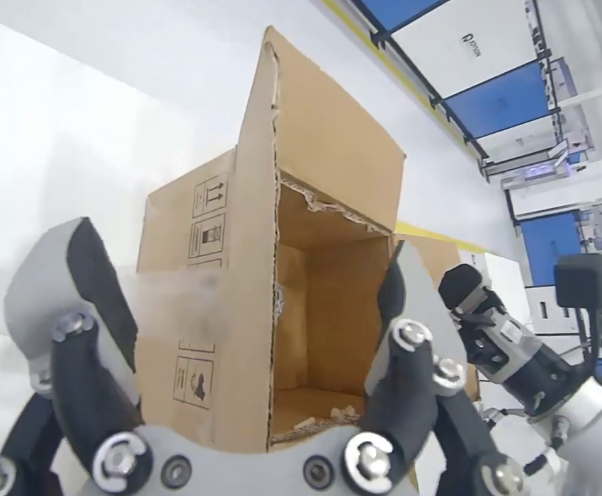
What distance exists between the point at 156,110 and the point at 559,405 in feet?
1.692

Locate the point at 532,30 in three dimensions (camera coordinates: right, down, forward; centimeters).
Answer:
(189.9, -178.4, 284.6)

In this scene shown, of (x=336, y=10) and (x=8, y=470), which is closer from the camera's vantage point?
(x=8, y=470)

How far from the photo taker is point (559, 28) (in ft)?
14.495

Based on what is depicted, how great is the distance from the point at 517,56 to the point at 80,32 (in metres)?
3.624

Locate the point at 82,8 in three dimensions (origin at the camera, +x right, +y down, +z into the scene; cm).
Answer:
(-68.6, -76.5, 92.3)

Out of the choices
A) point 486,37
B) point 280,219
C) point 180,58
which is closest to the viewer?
point 280,219

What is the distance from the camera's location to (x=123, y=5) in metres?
1.042

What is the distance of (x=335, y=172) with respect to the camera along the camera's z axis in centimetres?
38.4

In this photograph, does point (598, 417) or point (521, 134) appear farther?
point (521, 134)

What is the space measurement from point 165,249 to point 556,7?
19.791 feet

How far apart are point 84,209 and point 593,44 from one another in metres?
6.405

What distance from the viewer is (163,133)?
0.410m

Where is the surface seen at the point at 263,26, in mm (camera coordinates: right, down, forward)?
(-189, -1139, 1662)

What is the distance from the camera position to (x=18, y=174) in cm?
27.3

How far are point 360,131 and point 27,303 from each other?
0.400m

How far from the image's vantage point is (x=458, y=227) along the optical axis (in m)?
3.776

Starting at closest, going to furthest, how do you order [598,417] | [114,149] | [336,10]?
[598,417], [114,149], [336,10]

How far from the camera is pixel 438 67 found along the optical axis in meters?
3.254

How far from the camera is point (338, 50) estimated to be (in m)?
2.288

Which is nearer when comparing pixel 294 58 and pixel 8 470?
pixel 8 470

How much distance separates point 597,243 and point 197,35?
265.36 inches

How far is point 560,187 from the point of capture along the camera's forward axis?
535.8 cm
